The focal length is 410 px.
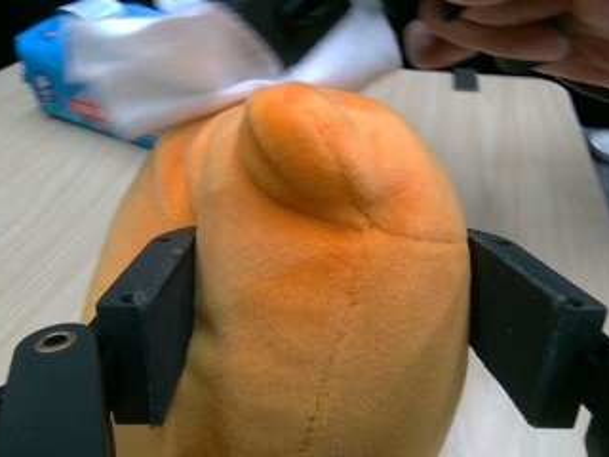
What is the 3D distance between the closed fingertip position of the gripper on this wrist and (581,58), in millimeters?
138

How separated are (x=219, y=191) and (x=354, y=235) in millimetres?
29

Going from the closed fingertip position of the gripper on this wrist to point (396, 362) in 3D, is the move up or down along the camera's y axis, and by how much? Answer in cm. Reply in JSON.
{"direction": "down", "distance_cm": 1.8}

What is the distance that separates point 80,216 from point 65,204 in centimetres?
2.0

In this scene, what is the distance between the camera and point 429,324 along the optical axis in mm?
78

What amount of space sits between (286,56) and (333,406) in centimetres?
8.4

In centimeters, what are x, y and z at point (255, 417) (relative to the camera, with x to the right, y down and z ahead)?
(-0.9, 3.4, 7.4)

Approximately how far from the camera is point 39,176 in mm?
294

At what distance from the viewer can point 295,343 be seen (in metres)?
0.075

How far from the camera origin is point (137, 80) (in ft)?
0.340

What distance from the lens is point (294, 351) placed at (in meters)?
0.075

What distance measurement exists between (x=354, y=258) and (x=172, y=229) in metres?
0.043

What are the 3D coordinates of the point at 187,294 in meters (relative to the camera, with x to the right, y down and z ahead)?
(-0.024, 0.013, 0.082)

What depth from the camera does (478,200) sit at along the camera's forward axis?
10.01 inches

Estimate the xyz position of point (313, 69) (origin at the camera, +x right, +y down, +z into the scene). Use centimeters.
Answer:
(0.2, -4.2, 10.8)

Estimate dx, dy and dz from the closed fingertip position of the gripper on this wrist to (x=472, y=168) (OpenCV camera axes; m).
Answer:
(0.106, -0.047, 0.167)

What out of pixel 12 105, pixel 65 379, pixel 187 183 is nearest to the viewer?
pixel 65 379

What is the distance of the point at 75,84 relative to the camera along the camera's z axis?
309 mm

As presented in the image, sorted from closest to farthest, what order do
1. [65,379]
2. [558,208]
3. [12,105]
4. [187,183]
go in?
[65,379], [187,183], [558,208], [12,105]

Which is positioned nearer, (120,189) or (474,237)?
(474,237)

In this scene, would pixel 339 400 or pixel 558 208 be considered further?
pixel 558 208

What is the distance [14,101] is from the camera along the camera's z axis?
394 millimetres

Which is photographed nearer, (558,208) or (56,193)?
(558,208)

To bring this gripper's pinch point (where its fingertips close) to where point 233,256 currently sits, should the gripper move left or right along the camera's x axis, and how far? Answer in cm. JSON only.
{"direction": "left", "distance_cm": 2.1}

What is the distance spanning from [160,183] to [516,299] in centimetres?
8.0

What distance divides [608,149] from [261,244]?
1.607m

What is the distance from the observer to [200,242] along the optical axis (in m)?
0.086
